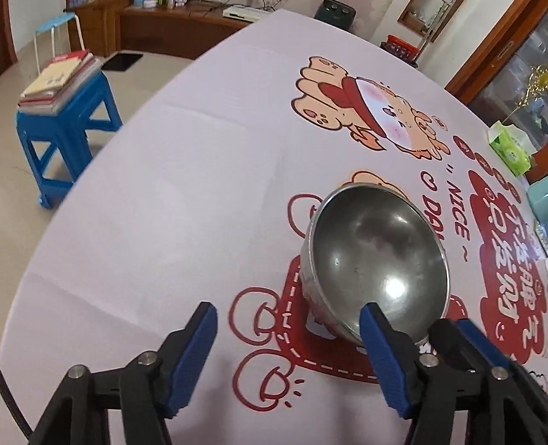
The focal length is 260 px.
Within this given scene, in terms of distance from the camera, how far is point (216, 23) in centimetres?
125.2

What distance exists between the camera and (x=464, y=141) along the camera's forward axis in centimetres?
41.3

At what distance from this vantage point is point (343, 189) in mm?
160

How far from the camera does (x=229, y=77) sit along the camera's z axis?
11.19 inches

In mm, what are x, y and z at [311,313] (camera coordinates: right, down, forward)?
(26, 64, 175)

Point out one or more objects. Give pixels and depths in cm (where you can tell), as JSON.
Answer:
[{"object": "stainless steel bowl", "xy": [377, 267], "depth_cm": 16.7}, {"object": "teal container", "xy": [547, 199]}, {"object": "green tissue pack", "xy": [509, 148]}, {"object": "printed tablecloth", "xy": [185, 190], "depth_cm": 19.6}]

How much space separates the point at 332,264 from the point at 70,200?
20.7 cm

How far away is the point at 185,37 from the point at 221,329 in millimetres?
1867

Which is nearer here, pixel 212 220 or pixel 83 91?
pixel 212 220

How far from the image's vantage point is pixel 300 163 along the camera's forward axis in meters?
0.241

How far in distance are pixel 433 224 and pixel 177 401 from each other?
0.290 metres

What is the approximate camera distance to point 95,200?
0.172m

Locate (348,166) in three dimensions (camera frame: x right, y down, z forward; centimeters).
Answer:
(7.5, -5.8, 25.7)

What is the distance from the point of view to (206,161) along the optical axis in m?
0.215

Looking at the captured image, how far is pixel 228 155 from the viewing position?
0.224 metres

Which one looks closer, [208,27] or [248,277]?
[248,277]

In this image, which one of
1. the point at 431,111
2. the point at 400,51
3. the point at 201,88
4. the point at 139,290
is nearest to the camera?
the point at 139,290

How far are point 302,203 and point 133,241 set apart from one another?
0.137 metres
